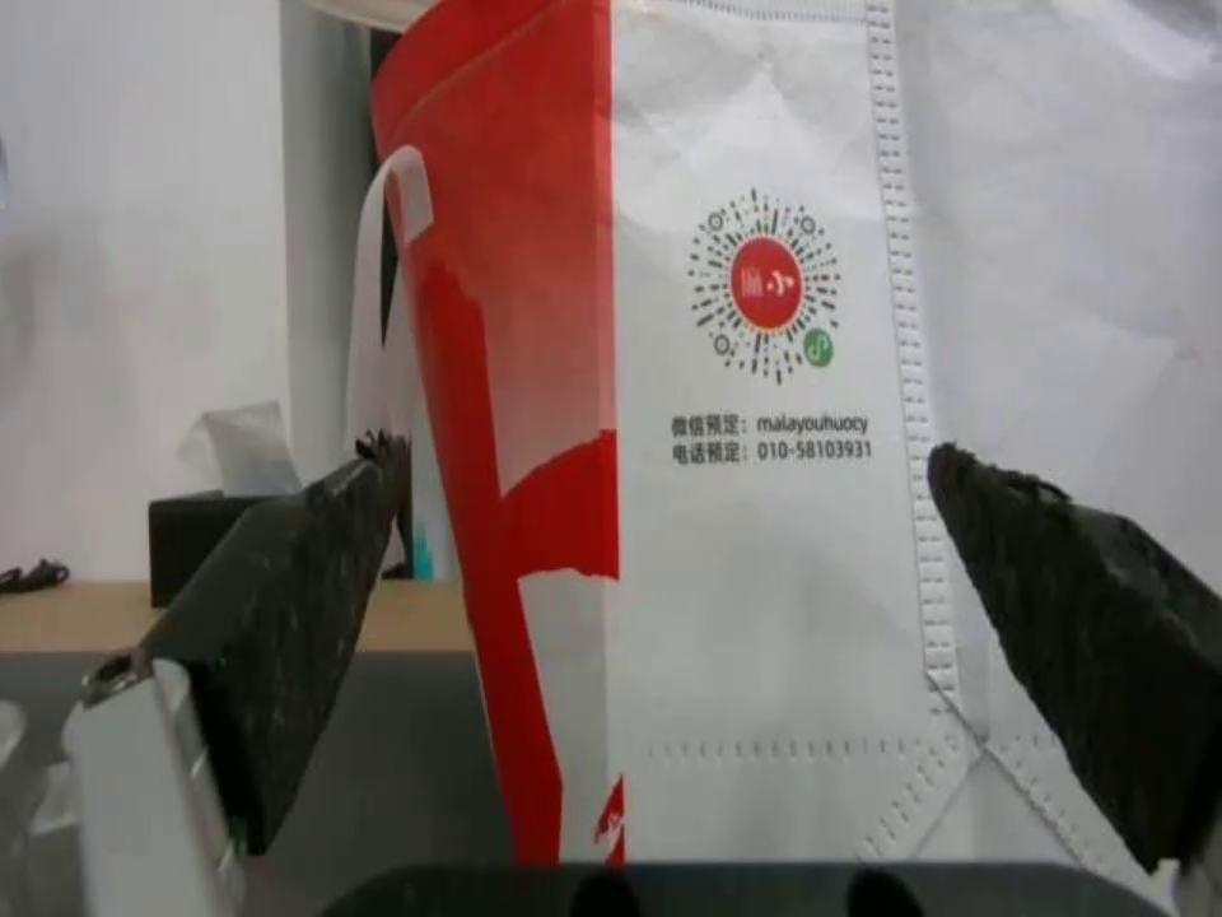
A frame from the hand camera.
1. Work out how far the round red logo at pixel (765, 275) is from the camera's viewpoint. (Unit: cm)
19.0 centimetres
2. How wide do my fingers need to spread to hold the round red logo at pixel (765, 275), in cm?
2.2 centimetres
